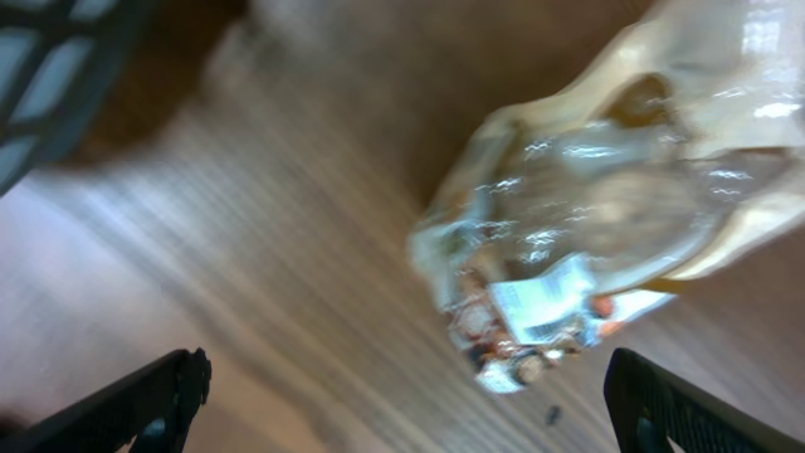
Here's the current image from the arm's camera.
<question>How far do I shift left or right to line up with the white barcode label at [541, 301]? A rough figure will do. Spell it out.</question>
<answer>Right: six centimetres</answer>
<question>Forward distance along the tool axis, fingertips to the white barcode label at [541, 301]? A rough figure will do. Spell it out.</question>
<answer>Seven centimetres</answer>
